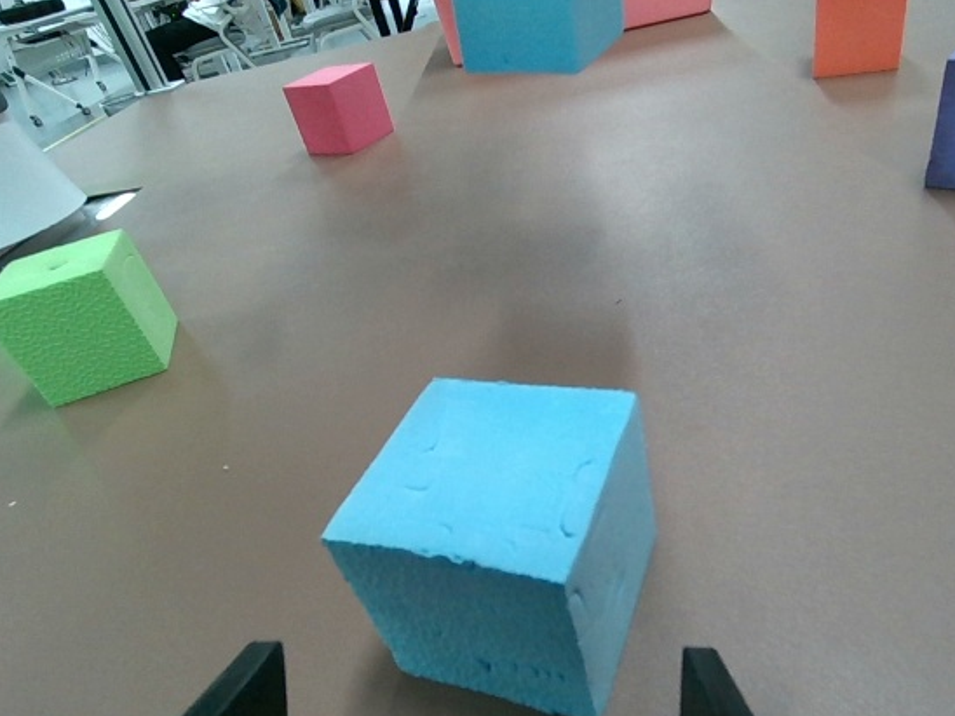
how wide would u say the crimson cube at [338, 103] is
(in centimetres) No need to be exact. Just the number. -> 8
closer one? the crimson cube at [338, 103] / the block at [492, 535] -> block
